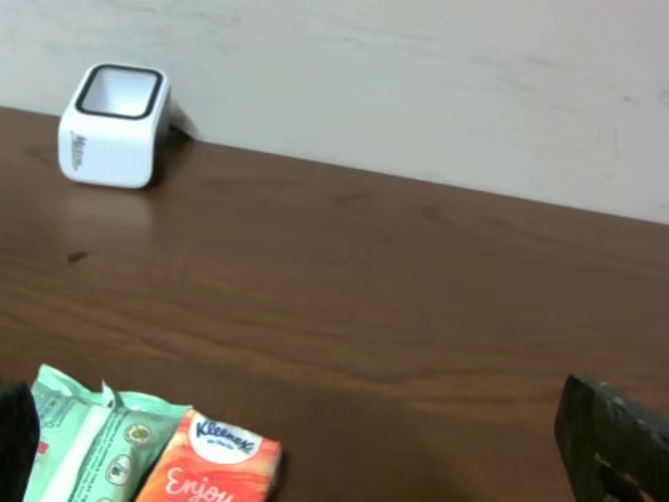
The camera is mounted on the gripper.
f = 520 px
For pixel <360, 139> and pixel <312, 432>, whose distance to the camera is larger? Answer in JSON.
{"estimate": "pixel <360, 139>"}
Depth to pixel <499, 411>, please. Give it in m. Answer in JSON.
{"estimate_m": 0.333}
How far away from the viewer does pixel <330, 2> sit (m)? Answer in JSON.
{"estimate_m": 0.512}
